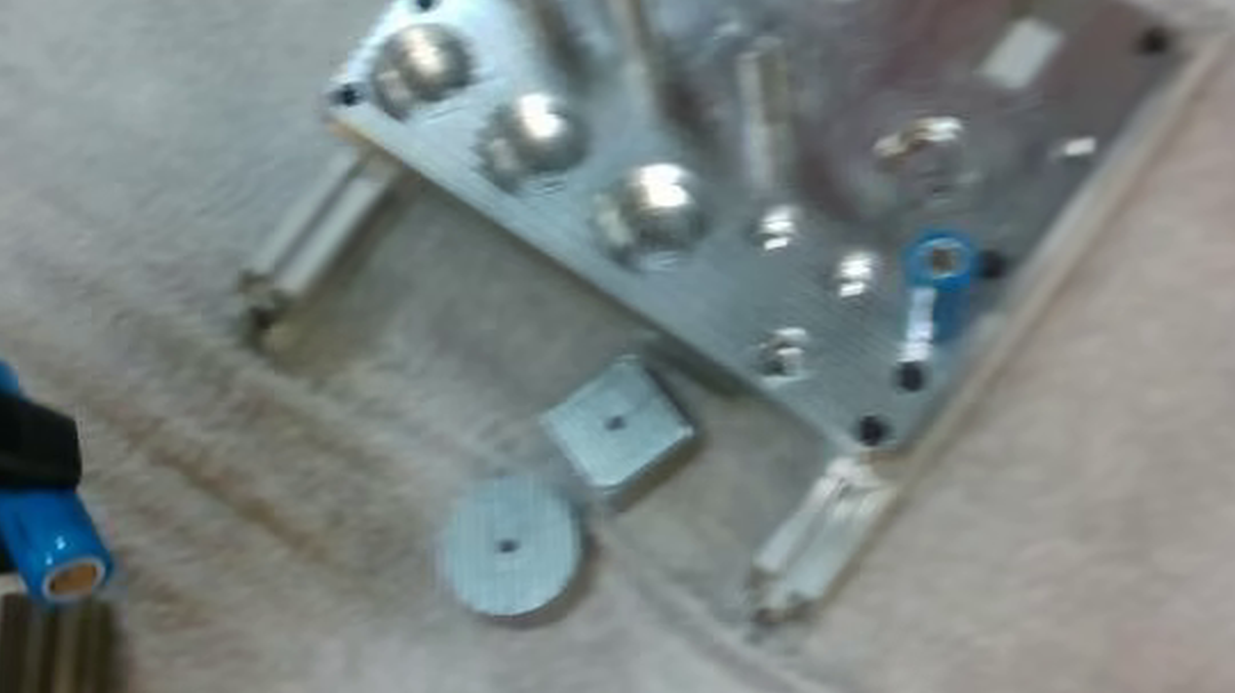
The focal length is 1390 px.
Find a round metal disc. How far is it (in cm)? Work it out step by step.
Location: (513, 536)
Endpoints: (480, 611), (544, 484)
Apparent size = √((544 - 480)² + (611 - 484)²) = 142 px
Real size ≈ 4.9 cm
Depth = focal length · real size / apparent size = 1390 · 4.9 / 142 = 48.0 cm
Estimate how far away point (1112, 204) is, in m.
0.505
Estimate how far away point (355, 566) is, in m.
0.514
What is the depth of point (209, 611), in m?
0.518
